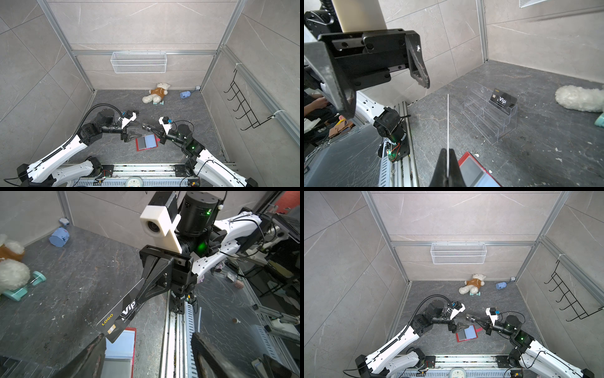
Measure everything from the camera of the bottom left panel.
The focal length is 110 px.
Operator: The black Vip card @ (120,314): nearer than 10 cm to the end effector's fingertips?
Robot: Yes.
